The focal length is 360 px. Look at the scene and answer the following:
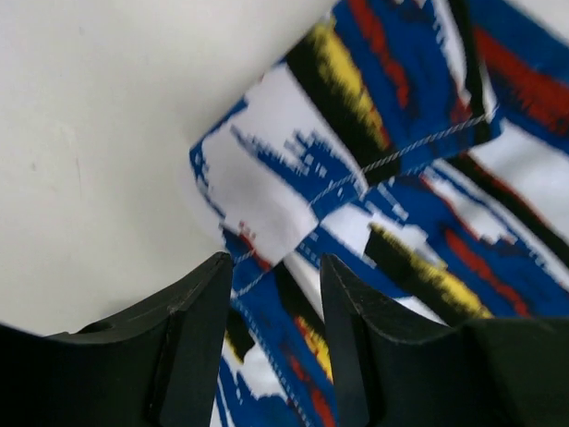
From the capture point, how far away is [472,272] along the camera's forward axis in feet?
0.623

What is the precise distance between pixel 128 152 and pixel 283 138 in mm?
94

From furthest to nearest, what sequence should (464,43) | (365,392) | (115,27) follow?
(115,27) → (464,43) → (365,392)

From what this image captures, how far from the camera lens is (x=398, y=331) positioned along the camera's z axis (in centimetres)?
6.8

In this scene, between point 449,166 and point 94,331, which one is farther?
point 449,166

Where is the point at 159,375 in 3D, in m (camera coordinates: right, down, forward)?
(-0.024, 0.031, 0.068)

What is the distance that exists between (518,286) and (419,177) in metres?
0.076

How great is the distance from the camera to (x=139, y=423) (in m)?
0.065

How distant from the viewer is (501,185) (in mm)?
181

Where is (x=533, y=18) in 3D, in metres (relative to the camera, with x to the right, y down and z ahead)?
(0.113, -0.088, 0.163)

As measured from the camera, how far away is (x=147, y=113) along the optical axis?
20.7 cm

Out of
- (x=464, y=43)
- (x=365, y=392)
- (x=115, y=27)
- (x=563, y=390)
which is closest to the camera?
(x=563, y=390)

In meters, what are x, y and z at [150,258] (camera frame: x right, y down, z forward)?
(-0.085, 0.029, 0.230)

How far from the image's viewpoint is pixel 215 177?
207 millimetres

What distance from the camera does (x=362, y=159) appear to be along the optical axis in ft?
0.619

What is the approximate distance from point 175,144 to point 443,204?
153 mm

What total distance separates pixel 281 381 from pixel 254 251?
0.266 feet

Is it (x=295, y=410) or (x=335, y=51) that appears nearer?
(x=335, y=51)

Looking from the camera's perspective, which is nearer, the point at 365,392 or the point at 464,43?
the point at 365,392

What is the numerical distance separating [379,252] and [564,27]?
0.135 metres

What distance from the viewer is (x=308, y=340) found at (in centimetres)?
21.1

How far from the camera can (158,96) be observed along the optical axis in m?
0.204

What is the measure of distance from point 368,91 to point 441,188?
0.207 ft
